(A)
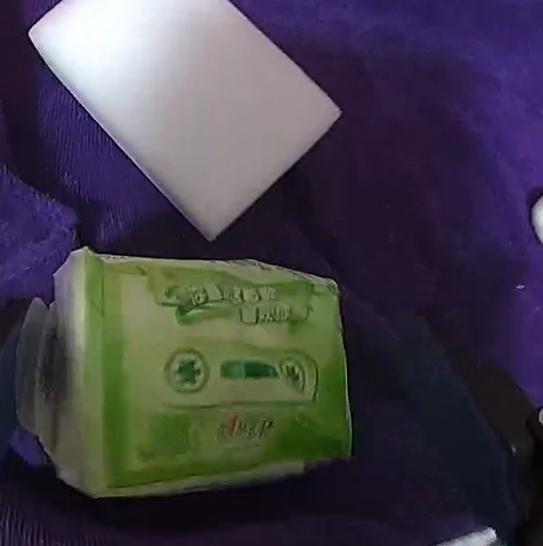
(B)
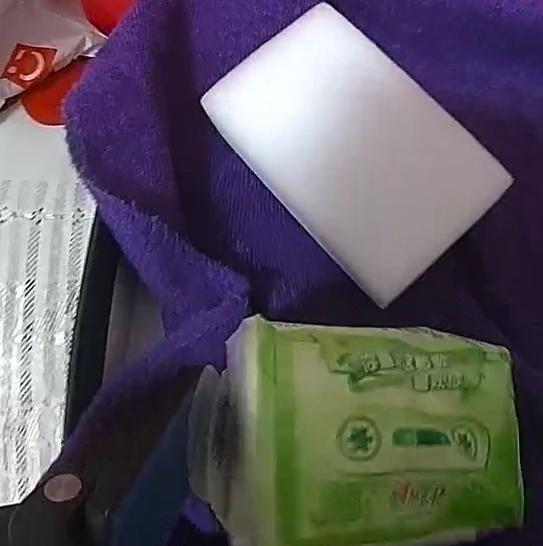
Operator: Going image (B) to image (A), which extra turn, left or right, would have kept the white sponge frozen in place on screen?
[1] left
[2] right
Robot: [1] left
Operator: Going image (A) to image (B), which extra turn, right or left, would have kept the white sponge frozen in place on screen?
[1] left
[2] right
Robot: [2] right
